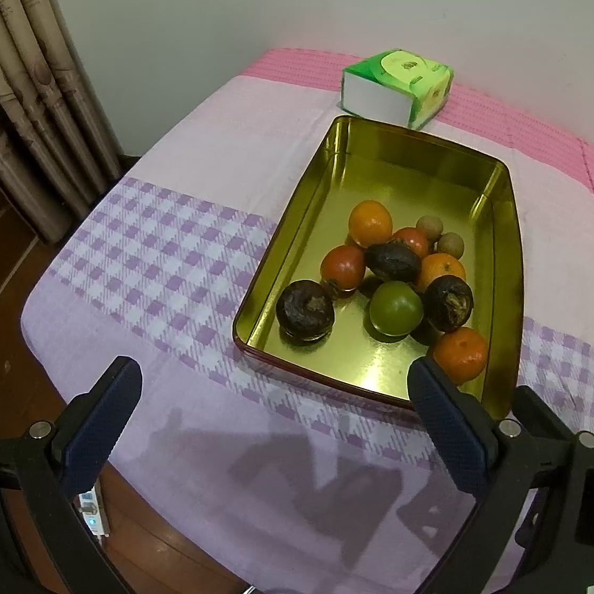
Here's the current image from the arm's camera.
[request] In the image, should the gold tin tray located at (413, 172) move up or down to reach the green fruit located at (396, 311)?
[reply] down
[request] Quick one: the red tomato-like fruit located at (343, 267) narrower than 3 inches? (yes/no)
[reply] Yes.
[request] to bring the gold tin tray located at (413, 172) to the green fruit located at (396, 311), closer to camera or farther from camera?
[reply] closer
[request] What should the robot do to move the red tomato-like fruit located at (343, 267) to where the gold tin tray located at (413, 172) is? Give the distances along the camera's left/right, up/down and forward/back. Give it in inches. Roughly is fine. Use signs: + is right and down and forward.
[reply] 4, -4, 3
